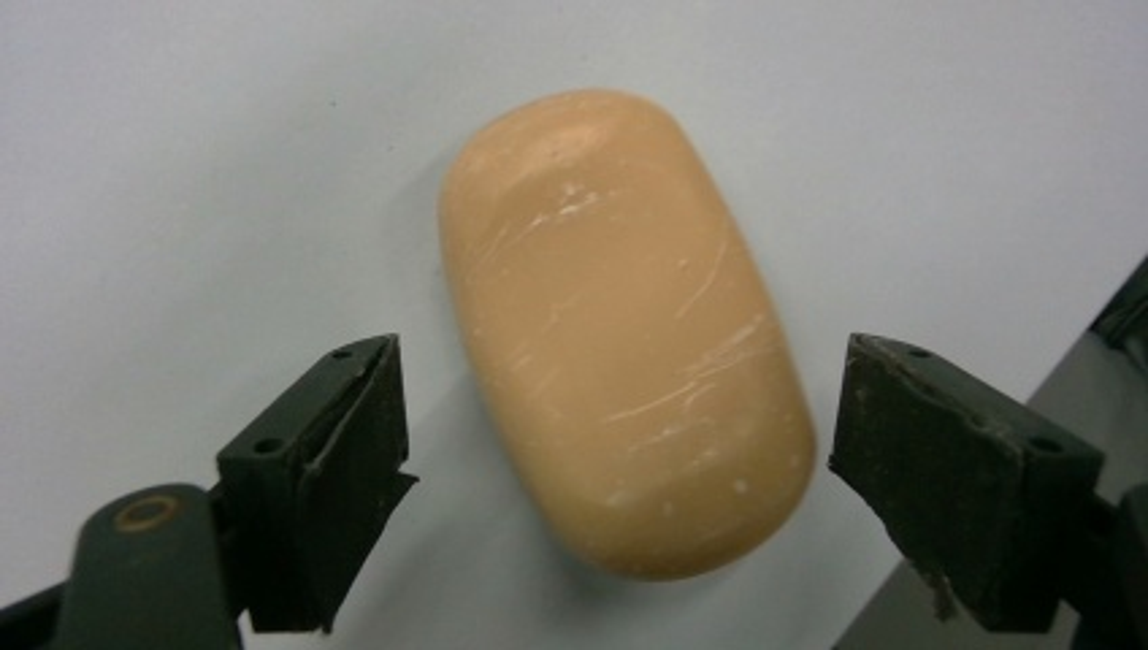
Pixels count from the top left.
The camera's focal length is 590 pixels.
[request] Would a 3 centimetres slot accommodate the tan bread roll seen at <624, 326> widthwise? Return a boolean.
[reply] False
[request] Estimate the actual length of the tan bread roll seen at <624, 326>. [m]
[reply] Around 0.089 metres
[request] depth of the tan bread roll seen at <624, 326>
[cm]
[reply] Around 10.0 centimetres
